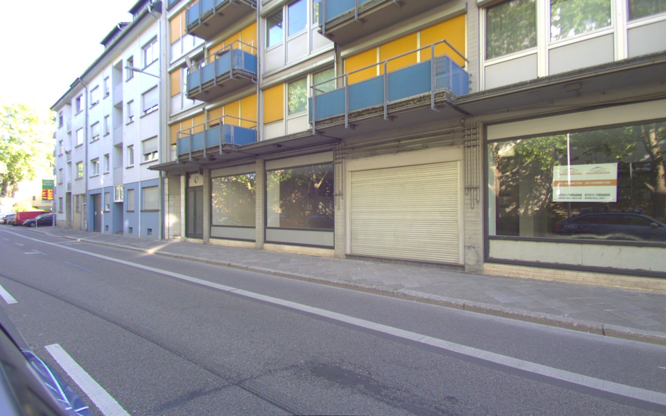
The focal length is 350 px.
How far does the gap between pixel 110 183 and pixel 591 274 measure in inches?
1089

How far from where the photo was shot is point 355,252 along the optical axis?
10255mm

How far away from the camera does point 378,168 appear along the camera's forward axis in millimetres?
9710

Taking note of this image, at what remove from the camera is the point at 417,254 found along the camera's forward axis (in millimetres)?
8939

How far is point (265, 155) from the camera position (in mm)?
12775

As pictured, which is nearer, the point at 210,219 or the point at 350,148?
the point at 350,148

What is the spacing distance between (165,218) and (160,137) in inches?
167

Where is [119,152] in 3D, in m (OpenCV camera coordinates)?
(-15.10, -3.84, 25.03)

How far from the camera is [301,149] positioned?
11.5m

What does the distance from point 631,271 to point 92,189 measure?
33064 millimetres

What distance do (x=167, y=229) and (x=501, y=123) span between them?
16.7 meters

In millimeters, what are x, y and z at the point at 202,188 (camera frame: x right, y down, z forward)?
(-5891, -845, 16213)

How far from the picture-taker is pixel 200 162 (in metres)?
14.8

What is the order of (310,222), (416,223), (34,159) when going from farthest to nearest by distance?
(34,159)
(310,222)
(416,223)

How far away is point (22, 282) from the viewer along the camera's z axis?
25.7ft

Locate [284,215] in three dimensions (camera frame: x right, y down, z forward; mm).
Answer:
(-2384, 459, 19221)

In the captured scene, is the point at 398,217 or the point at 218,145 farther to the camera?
the point at 218,145

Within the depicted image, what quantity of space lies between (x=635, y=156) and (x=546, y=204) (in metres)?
3.72

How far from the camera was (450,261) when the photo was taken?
8.33 meters

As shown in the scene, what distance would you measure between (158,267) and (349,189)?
6232 millimetres

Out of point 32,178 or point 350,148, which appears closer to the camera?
point 350,148

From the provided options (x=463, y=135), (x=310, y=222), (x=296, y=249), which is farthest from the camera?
(x=310, y=222)

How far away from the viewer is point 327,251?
431 inches
